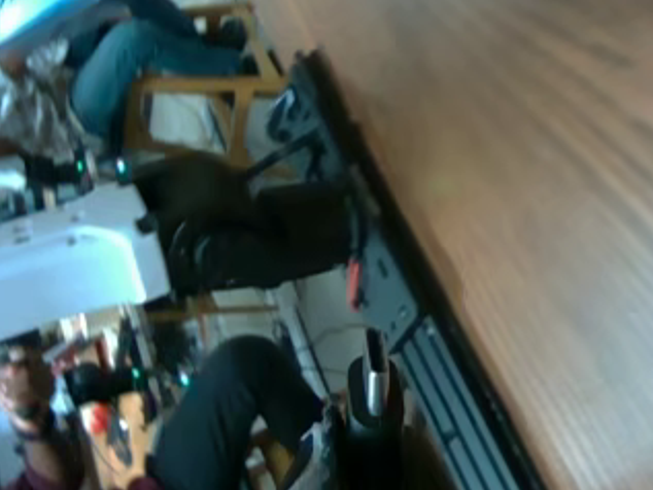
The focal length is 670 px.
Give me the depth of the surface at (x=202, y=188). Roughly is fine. 40 cm
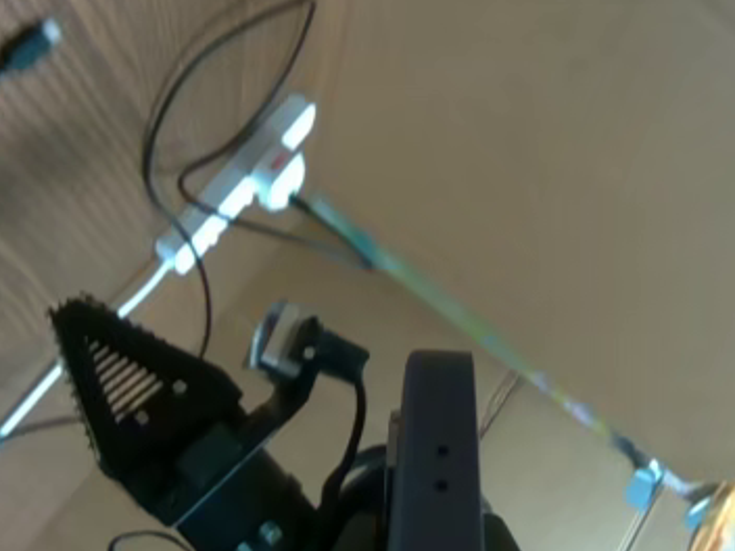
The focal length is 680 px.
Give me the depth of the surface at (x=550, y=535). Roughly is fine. 105 cm
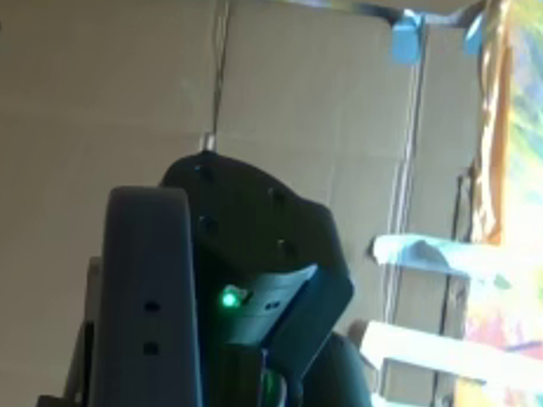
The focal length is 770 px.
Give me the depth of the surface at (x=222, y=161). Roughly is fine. 28 cm
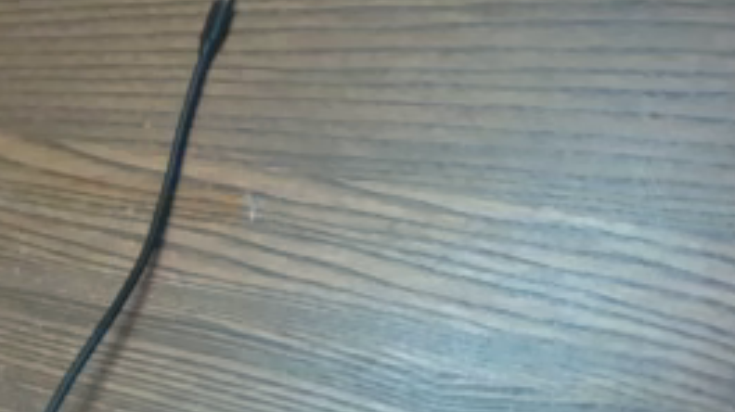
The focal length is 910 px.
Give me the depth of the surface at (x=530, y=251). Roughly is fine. 38 cm
